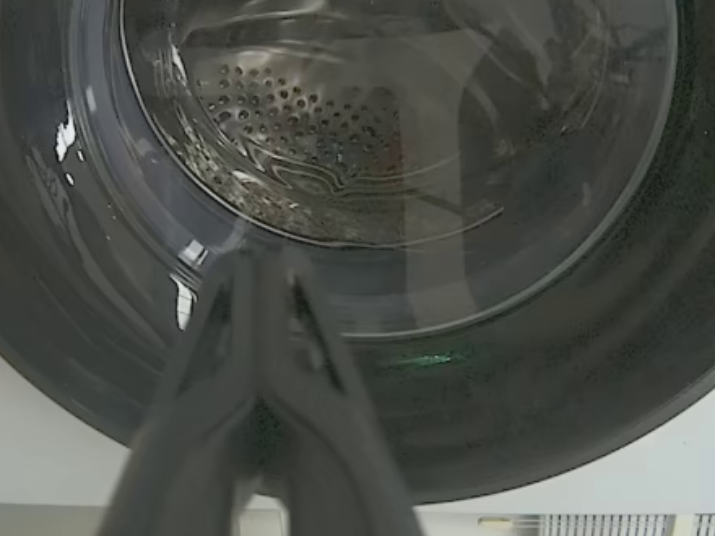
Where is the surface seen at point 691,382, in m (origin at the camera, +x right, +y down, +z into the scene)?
(0.156, 0.052, 0.402)

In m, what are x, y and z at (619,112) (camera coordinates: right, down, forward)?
(0.120, -0.071, 0.368)

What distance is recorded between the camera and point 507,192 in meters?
0.41

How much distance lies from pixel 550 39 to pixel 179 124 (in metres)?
0.18

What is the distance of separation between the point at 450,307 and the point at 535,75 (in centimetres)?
12.9

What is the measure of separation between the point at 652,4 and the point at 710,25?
2.5cm

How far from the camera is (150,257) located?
0.41m

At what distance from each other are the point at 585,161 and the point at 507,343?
0.10 m

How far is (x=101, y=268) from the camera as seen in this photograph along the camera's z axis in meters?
0.39

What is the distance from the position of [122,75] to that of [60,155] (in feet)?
0.16

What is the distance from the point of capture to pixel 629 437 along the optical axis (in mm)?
425

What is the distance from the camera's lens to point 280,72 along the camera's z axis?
380mm

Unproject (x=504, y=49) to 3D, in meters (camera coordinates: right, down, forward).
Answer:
(0.069, -0.101, 0.366)

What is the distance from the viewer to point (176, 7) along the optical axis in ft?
1.18

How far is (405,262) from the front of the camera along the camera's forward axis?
431 millimetres

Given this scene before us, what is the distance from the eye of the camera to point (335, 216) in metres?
0.42

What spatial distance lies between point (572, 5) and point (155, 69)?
19.9 centimetres

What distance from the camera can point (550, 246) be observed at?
0.41m
